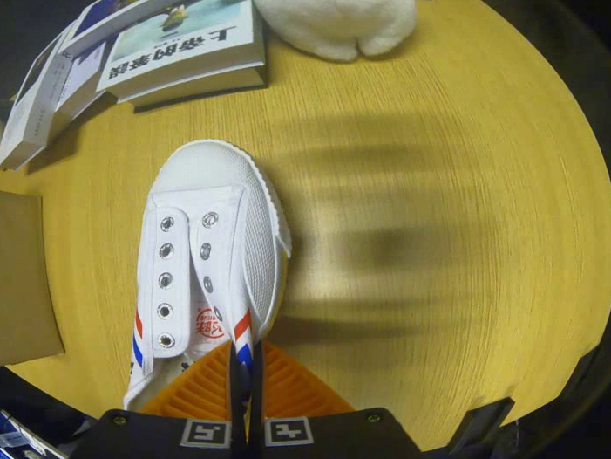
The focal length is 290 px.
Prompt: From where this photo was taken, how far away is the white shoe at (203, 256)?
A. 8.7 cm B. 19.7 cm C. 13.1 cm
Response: C

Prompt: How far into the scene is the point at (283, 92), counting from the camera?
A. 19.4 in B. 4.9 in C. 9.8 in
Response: C

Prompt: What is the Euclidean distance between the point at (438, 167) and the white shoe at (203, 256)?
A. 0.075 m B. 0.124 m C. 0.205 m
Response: C

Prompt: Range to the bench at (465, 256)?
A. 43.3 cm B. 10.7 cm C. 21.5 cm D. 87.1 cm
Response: C

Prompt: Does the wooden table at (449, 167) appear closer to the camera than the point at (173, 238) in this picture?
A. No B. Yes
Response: A

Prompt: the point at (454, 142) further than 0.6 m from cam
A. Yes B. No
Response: B

